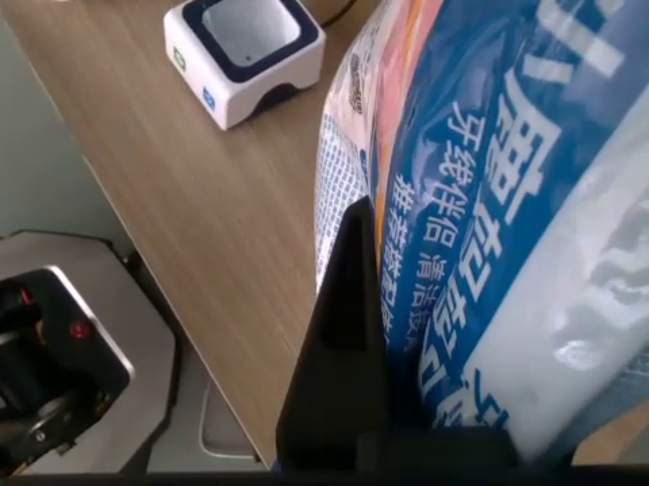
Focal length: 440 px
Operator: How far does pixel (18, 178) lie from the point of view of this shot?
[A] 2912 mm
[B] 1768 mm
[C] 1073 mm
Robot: C
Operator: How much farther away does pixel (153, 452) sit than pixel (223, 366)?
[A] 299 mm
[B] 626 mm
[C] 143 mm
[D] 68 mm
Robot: B
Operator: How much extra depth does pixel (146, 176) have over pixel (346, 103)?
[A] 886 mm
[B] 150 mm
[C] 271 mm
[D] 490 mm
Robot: C
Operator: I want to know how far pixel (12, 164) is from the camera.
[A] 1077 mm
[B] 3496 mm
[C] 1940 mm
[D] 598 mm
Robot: A
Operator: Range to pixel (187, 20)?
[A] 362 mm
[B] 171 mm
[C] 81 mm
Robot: A
